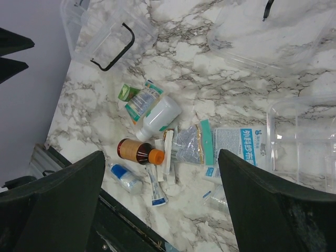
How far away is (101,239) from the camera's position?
47.6 centimetres

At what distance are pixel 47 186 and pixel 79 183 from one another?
0.076 ft

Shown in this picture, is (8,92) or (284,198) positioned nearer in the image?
(284,198)

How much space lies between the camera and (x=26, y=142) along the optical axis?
71.2cm

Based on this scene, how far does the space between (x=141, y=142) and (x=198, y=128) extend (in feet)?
0.402

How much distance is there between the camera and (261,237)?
80 millimetres

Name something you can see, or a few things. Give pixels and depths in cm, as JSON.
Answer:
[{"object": "brown bottle", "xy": [137, 151], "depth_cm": 39.9}]

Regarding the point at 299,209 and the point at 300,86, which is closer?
the point at 299,209

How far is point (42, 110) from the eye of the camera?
72.1 cm

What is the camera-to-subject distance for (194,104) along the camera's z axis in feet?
1.294

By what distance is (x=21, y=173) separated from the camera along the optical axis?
0.729 m

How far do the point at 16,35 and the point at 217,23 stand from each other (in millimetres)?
362

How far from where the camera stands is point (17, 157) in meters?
0.707

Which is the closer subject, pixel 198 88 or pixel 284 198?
pixel 284 198

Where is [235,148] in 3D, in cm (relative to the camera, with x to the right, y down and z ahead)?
(10.3, 3.3, 31.7)

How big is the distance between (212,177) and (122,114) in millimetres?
273

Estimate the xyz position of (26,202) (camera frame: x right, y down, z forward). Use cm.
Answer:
(-4.7, 2.5, 6.8)

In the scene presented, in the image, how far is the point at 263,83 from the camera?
327 mm
